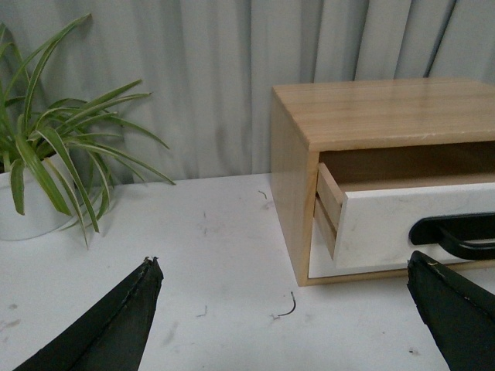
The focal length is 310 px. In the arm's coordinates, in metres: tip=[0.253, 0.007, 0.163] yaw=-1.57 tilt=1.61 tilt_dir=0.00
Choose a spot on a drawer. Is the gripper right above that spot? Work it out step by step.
Drawer: pixel (386, 225)
Spot straight below the gripper: below the picture
Error right in the picture ≈ 0.111 m
Error up in the picture ≈ 0.136 m
Picture right, in the arm's axes = (cos(yaw), sin(yaw)) = (cos(-1.57), sin(-1.57)) = (0.001, -1.000)
Picture up, in the arm's axes = (-sin(yaw), cos(yaw)) = (1.000, 0.001)
Move = error right × picture right + error up × picture up = 0.111 × (0.001, -1.000) + 0.136 × (1.000, 0.001) = (0.136, -0.111) m
Goal = tip + move = (0.253, 0.007) + (0.136, -0.111) = (0.389, -0.104) m
Distance to move = √(0.136² + (-0.111)²) = 0.176 m
Lined up (within 0.02 m)? 0.176 ≥ 0.02, so no
